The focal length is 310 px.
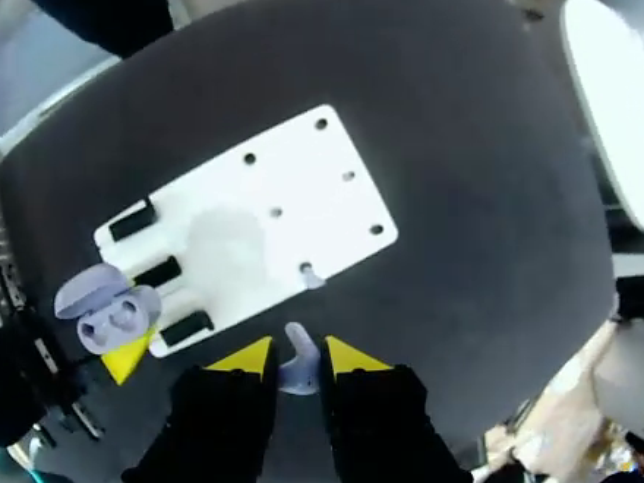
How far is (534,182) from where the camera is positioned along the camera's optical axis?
326 mm

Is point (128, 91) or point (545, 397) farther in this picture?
point (545, 397)

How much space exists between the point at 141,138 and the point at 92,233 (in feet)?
0.398

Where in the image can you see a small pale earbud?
[297,366]

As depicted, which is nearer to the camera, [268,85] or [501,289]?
[268,85]

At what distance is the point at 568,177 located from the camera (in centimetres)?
33.0

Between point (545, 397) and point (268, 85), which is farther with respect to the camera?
point (545, 397)

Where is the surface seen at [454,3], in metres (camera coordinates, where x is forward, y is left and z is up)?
(0.307, -0.189, 0.328)

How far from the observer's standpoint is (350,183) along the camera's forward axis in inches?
11.85

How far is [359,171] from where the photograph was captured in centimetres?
30.1

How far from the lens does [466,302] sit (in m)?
0.324

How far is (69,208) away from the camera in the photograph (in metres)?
0.276

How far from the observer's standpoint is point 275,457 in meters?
0.311

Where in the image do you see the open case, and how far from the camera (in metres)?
[113, 313], 0.128 metres

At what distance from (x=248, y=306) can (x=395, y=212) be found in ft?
0.580

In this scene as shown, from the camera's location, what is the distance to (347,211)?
302 mm

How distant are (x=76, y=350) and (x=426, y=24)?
60.6cm

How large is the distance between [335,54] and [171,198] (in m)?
0.235

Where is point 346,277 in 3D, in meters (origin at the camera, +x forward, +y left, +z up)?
(0.310, -0.024, -0.036)
